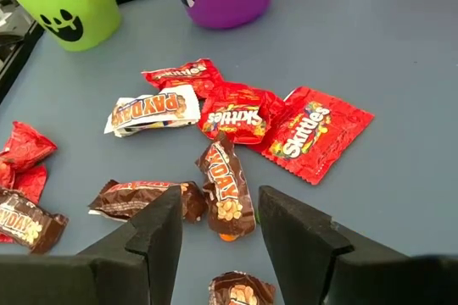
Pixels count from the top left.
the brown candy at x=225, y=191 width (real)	32 mm
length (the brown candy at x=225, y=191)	79 mm
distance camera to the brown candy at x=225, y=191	191 mm
